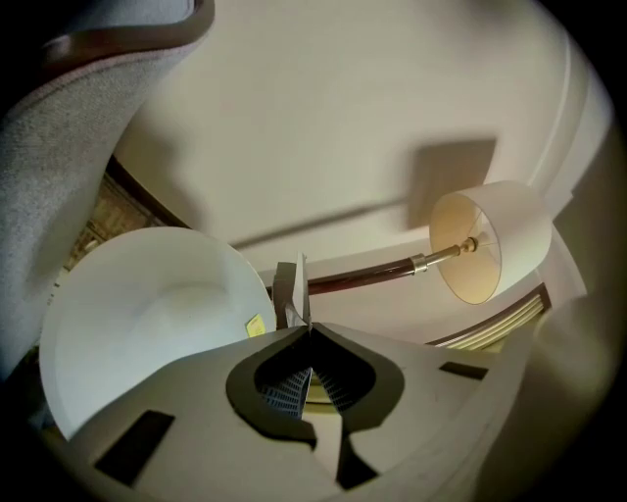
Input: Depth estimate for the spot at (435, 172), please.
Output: 434 mm
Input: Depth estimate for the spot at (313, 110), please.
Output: 303 mm
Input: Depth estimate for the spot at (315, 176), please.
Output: 484 mm
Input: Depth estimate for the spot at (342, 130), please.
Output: 351 mm
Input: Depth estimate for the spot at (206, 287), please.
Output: 217 mm
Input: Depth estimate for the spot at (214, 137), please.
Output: 331 mm
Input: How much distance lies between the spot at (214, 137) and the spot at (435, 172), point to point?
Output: 775 mm
